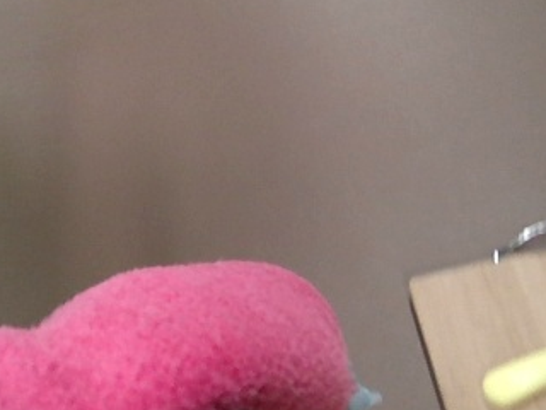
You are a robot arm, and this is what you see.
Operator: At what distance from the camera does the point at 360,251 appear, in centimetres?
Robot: around 54.7 centimetres
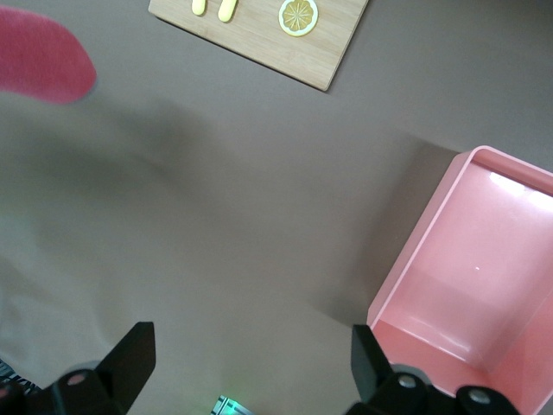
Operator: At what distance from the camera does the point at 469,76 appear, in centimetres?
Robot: around 47.5 centimetres
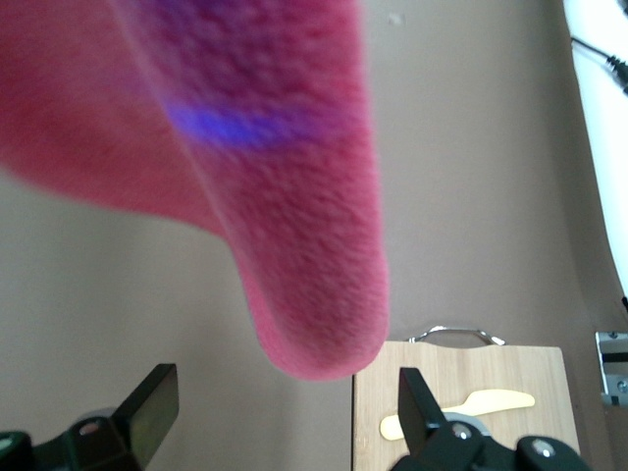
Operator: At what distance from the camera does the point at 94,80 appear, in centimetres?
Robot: around 14.6 centimetres
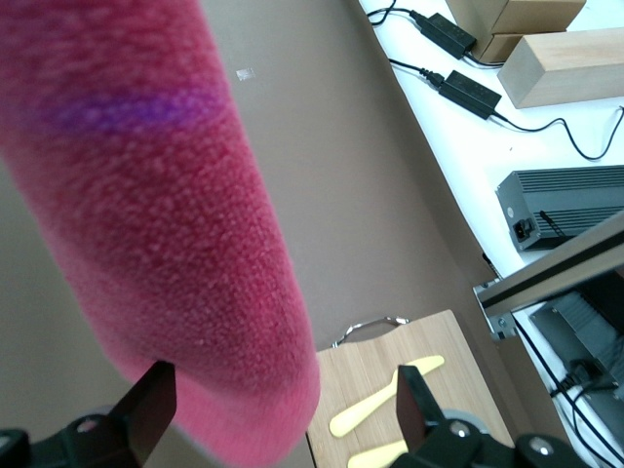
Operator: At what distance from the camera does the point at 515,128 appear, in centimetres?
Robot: around 70.1 centimetres
